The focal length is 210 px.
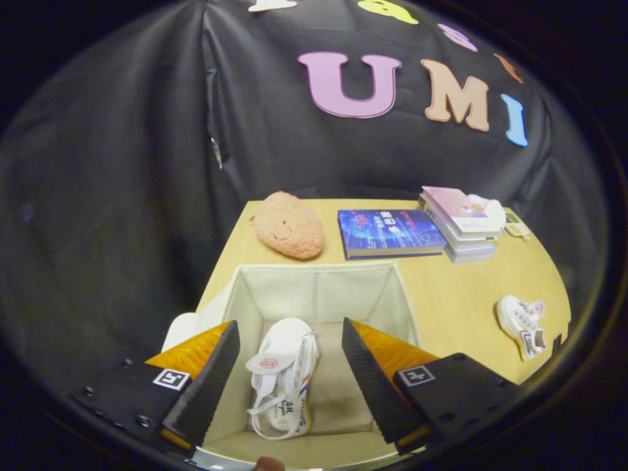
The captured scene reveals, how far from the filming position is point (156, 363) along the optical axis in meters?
0.064

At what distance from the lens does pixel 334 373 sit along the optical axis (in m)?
0.258

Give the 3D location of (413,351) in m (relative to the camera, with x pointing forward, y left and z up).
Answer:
(0.091, -0.056, -0.071)

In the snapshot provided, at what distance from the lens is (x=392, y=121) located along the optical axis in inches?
23.10

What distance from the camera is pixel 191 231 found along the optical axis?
0.629 m

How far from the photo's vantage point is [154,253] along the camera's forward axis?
1.524 ft

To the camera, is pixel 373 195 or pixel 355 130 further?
pixel 373 195

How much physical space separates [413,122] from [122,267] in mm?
982

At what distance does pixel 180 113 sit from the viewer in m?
0.428

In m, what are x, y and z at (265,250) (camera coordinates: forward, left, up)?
(0.506, 0.115, -0.040)

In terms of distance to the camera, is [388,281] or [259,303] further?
[259,303]

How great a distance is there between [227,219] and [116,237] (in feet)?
1.472

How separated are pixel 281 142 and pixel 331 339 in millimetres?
662

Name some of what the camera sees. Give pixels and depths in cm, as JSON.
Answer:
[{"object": "pink plush toy", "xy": [288, 226], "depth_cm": 43.7}, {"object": "open beige fabric storage box", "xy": [316, 288], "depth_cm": 26.9}, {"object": "blue book", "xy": [390, 232], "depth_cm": 49.1}]

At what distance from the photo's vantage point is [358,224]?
0.519 m

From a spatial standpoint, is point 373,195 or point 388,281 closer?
point 388,281

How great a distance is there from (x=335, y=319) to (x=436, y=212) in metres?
0.430

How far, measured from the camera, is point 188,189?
0.573 m
